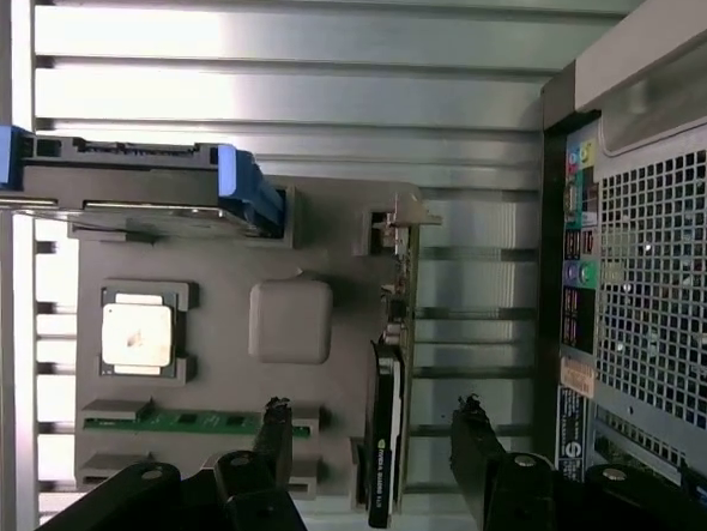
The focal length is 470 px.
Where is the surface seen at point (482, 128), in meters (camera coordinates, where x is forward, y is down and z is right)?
(0.312, -0.090, 0.085)

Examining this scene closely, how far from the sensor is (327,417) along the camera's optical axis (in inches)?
12.10

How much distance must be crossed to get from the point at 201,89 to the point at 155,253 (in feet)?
0.364

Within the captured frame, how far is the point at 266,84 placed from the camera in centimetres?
30.8

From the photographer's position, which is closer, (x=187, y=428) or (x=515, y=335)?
(x=187, y=428)

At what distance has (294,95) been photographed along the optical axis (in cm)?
30.9

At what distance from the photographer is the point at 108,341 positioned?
0.284 metres

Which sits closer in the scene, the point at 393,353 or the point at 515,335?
the point at 393,353

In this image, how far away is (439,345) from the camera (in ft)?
1.033

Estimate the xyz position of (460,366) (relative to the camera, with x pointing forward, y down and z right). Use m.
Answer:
(0.315, 0.068, 0.072)

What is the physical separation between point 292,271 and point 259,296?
13.9 cm

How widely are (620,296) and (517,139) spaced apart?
0.127 metres

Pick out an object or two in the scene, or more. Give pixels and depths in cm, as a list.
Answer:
- gpu [392,332]: 23.9 cm

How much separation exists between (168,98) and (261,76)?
0.063 meters

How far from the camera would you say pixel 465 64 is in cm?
31.1

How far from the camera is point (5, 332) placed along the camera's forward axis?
305 mm

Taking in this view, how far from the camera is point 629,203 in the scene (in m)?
0.232
